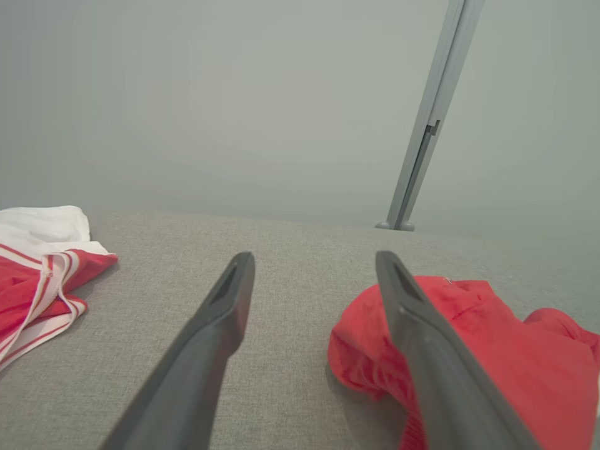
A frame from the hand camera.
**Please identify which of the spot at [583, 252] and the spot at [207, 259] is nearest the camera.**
The spot at [207, 259] is the nearer one.

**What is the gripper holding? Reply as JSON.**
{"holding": null}

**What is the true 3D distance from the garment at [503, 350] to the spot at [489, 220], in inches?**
I get 30.6 inches.

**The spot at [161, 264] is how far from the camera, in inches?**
The depth is 13.2 inches.

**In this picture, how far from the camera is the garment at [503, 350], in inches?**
6.3 inches or so.

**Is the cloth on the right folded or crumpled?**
The cloth on the right is crumpled.

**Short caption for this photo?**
Open gripper above crumpled fabric

